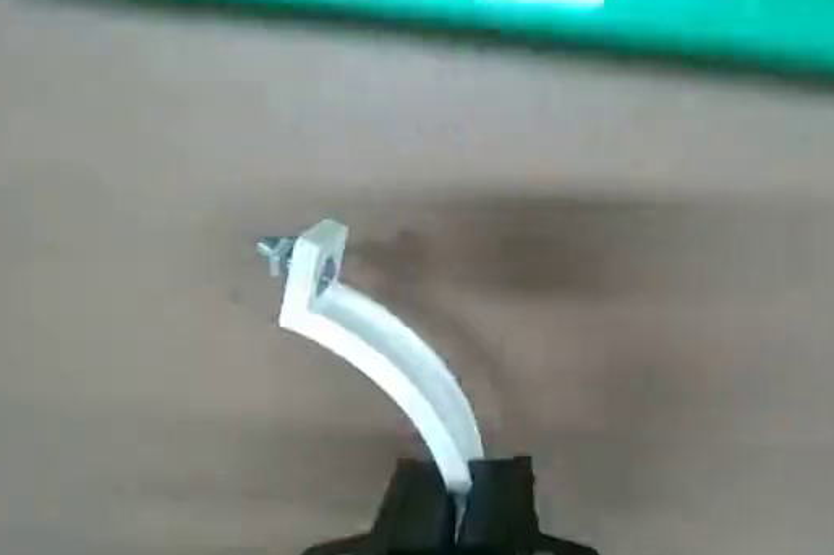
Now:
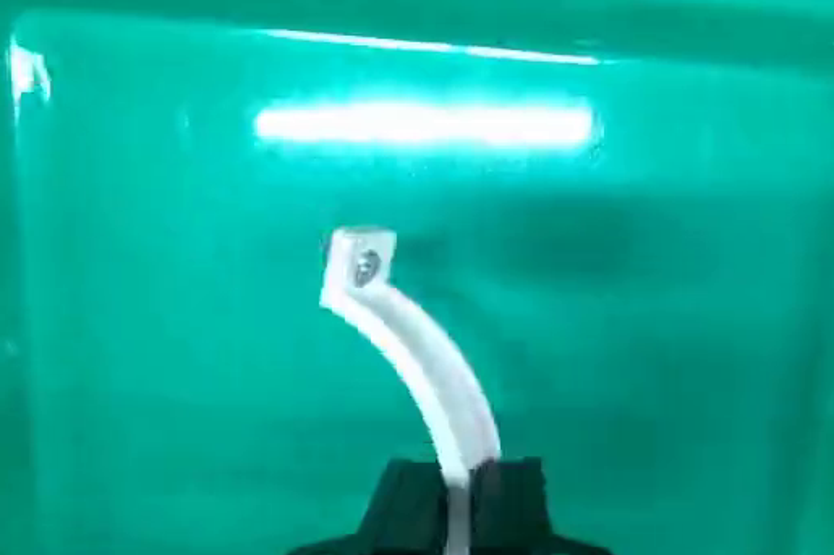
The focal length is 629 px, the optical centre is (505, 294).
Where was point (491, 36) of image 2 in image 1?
out of view
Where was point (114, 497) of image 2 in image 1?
out of view
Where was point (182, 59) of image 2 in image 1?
out of view
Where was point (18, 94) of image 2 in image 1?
out of view
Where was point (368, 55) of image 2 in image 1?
out of view
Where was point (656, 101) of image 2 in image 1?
out of view
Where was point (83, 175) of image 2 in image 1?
out of view
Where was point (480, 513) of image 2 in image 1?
on the gripper
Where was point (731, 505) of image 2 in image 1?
out of view
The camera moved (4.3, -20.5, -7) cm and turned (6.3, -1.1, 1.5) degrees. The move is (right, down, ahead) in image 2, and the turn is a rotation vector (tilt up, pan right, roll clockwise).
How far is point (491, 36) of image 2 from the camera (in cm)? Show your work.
In image 1: out of view, so can't triangulate
Depth by eye ≈ 20.0 cm
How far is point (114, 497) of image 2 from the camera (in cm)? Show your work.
In image 1: out of view, so can't triangulate
Depth by eye ≈ 23.4 cm
